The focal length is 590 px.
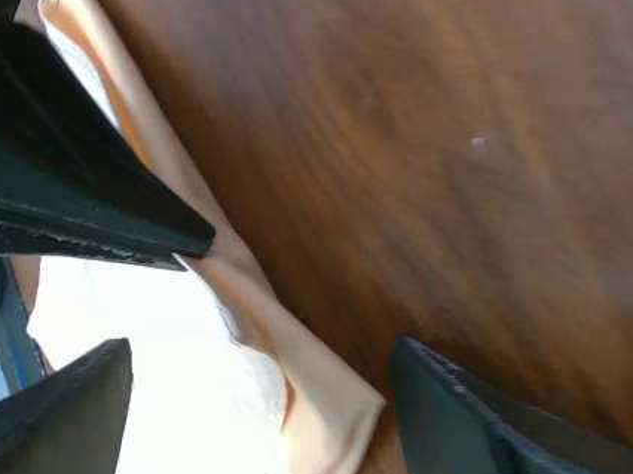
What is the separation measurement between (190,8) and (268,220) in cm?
8.2

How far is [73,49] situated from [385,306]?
0.179 metres

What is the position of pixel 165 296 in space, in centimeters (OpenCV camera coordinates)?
(-6.4, 2.5, 24.2)

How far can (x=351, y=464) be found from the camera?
170 millimetres

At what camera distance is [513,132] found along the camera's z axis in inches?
4.96

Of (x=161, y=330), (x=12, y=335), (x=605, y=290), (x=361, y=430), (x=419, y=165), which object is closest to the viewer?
(x=605, y=290)

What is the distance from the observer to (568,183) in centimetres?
11.9

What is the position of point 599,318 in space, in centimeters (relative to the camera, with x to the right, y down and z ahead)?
(5.5, 1.6, 11.8)

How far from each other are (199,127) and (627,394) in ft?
0.518

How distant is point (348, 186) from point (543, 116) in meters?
0.056

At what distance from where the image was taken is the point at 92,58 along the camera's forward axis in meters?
0.236

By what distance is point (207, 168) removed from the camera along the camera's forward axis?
214 millimetres

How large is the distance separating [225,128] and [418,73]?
82 millimetres

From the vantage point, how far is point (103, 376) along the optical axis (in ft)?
0.370

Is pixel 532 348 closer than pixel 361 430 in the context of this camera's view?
Yes

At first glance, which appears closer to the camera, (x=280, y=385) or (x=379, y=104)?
(x=379, y=104)

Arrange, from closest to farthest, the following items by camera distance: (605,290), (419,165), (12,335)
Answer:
(605,290) < (419,165) < (12,335)

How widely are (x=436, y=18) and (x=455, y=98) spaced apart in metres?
0.018

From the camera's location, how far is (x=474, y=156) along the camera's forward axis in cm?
13.3

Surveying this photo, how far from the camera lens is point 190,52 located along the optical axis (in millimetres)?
210

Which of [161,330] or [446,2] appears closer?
[446,2]

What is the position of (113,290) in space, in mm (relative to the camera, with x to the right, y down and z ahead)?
(-102, 27, 284)

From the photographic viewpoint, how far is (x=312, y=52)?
0.166m
